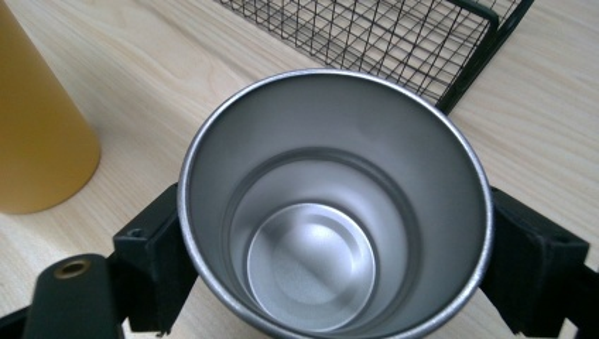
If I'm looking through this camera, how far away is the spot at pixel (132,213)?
15.7 cm.
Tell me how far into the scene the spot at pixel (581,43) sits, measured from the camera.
24.8 cm.
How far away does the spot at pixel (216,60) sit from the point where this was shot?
21.5 cm.
